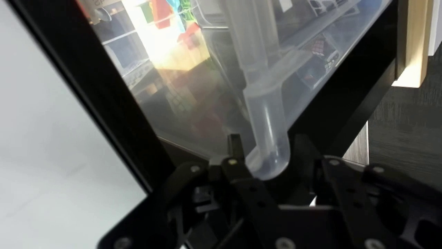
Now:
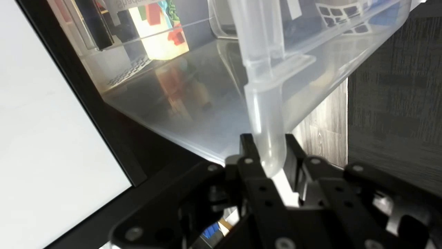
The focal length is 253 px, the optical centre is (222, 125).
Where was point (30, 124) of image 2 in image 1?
[41, 240]
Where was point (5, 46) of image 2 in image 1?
out of view
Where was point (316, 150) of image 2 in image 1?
hidden
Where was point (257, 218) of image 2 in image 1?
on the gripper
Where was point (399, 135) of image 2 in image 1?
[428, 126]
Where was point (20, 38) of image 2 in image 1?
[1, 59]
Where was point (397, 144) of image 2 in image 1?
[425, 136]
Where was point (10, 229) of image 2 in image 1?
out of view
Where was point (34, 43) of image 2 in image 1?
[35, 67]
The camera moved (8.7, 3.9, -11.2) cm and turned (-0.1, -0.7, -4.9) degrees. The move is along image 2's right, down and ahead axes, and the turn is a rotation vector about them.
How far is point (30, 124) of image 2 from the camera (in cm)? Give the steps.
Match in image 1: (41, 240)
Lens distortion: small
Without the rotation = (41, 240) rotated by (0.1, 0.7, 4.9) degrees = (37, 223)
Parallax in y = 223 − 124 = 99 px
Pixels from centre = 223 − 125 = 98 px
Depth = (focal length × move down − pixels from centre × move ahead) ÷ parallax = (253 × 3.9 − 98 × (-11.2)) ÷ 99 = (986.7 − (-1097.6)) ÷ 99 = 2084.3 ÷ 99 = 21.1 cm
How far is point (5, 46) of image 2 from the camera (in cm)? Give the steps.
Match in image 1: out of view, so can't triangulate
Depth ≈ 18.6 cm
